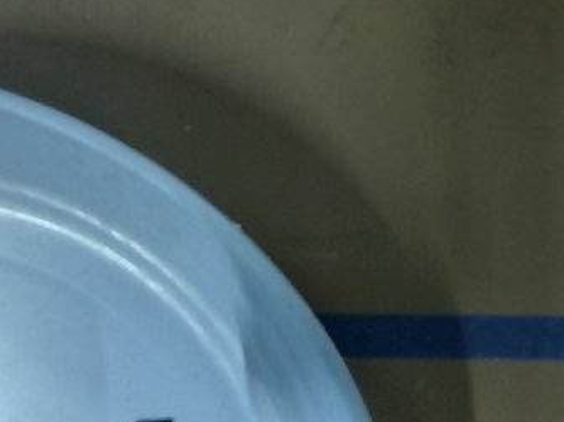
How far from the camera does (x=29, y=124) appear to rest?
14.4cm

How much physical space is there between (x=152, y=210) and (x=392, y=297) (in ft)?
0.172

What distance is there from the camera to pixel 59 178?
15.2cm

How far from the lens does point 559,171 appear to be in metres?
0.153

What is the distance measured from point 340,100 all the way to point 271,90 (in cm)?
1.4

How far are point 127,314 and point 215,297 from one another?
0.069 feet

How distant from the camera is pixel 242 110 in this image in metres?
0.157

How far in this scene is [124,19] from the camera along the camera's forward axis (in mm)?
156

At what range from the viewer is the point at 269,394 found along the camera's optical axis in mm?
163

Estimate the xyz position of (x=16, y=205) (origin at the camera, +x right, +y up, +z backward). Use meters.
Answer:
(-0.052, 0.001, -0.160)

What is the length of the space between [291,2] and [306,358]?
6.8 cm

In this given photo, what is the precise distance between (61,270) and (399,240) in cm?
6.9

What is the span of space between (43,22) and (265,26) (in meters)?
0.044

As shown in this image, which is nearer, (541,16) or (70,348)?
(541,16)

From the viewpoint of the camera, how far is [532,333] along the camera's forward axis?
16.2 cm

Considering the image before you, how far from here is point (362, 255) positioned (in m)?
0.162

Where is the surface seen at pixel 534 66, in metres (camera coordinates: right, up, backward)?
(0.050, 0.028, -0.148)

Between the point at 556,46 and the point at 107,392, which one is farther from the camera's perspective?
the point at 107,392

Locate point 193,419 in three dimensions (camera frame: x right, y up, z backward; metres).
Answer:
(-0.018, -0.043, -0.170)

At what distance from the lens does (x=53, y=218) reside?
0.160 meters
